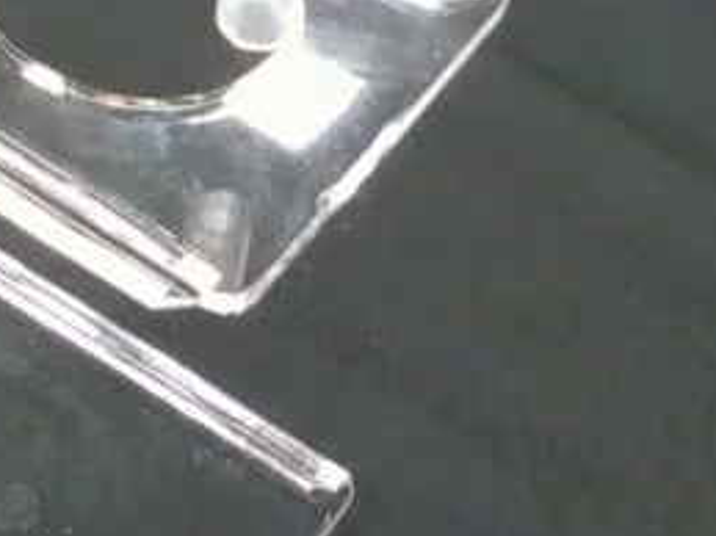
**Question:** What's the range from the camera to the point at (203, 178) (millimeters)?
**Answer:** Approx. 230 mm

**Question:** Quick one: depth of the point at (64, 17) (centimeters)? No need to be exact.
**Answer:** Approx. 24 cm

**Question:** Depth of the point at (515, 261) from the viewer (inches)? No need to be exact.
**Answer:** Approx. 18 in

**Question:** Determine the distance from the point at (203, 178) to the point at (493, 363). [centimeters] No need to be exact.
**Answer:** Approx. 23 cm

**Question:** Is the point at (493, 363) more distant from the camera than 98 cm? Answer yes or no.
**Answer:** No

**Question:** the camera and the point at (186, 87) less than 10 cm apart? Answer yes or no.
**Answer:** No

